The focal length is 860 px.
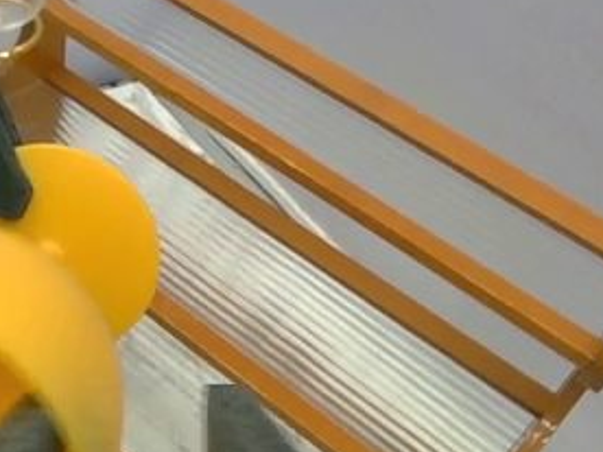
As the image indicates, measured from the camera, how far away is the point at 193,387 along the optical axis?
71.3 centimetres

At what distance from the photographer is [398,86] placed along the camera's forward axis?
0.75 metres

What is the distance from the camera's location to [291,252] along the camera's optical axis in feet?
2.12

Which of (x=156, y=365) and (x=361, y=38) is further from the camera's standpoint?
(x=361, y=38)

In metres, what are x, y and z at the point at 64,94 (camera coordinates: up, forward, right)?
(0.115, 0.744, -0.208)

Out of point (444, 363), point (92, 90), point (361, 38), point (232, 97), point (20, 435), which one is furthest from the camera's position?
point (361, 38)

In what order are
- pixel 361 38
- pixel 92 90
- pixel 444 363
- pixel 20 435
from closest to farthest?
pixel 20 435 < pixel 444 363 < pixel 92 90 < pixel 361 38

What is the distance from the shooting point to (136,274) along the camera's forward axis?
284 millimetres

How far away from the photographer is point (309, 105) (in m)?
0.55

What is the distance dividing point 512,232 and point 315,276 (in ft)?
0.51

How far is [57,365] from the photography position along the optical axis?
148 mm

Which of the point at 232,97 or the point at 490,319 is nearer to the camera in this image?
the point at 232,97

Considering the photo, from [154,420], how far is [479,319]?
0.26m

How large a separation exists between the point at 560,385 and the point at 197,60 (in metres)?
0.33

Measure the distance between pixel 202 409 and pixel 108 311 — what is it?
434 mm

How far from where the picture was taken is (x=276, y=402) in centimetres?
53.1

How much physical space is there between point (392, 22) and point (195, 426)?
367mm

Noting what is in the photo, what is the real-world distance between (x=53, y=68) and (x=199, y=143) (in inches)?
6.39

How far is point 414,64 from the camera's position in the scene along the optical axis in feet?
2.40

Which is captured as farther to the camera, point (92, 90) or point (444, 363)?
point (92, 90)

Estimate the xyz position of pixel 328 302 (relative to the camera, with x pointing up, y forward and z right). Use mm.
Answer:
(-58, 656, 19)

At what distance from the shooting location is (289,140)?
53.0 cm

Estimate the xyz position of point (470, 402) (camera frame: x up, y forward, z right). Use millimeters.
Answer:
(-121, 599, 114)
